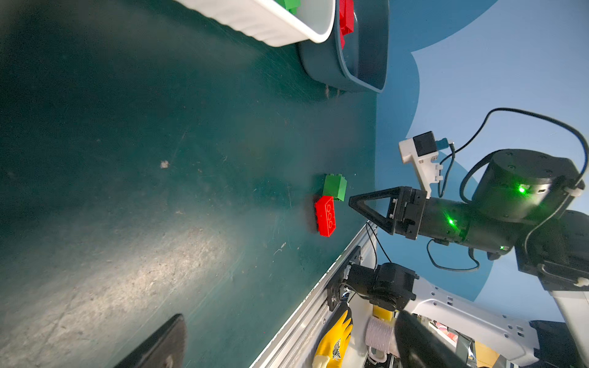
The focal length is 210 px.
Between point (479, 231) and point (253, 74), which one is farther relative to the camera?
point (479, 231)

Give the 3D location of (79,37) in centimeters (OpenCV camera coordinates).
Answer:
(-12.1, -8.8, 11.9)

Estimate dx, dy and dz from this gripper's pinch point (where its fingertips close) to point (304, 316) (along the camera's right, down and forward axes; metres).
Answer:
(0.028, 0.149, 0.287)

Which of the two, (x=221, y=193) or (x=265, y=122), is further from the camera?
(x=265, y=122)

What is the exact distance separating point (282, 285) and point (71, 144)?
272mm

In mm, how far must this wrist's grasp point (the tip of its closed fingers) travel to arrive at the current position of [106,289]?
135

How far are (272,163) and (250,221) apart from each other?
7.5 cm

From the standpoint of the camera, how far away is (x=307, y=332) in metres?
0.392

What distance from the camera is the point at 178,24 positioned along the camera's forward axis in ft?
0.523

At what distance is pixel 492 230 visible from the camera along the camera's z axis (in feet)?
0.833

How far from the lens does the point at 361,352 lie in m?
0.769

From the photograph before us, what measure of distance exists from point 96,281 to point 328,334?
427 millimetres

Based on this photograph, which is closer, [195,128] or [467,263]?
[195,128]

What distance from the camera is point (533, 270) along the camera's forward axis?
0.781 ft

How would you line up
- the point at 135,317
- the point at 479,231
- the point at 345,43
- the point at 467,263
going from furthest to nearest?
the point at 467,263 → the point at 345,43 → the point at 479,231 → the point at 135,317

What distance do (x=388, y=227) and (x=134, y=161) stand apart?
1.007 ft

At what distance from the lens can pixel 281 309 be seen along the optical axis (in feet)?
1.053

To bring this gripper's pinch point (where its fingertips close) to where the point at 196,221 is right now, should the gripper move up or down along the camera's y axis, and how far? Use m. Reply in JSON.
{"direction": "up", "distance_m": 0.033}

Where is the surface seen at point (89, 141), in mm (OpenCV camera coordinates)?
(-124, -34, 127)

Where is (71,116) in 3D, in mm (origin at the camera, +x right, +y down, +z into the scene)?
(-127, -46, 120)

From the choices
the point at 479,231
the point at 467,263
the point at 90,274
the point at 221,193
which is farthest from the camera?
the point at 467,263

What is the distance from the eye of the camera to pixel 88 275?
0.439 feet

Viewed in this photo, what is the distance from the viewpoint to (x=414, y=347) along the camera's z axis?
0.255 feet

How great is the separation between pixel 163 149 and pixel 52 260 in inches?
3.53

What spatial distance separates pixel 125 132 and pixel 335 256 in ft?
1.409

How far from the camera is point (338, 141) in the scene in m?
0.419

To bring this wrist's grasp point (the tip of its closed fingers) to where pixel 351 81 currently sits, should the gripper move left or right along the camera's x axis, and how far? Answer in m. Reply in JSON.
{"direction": "right", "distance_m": 0.084}
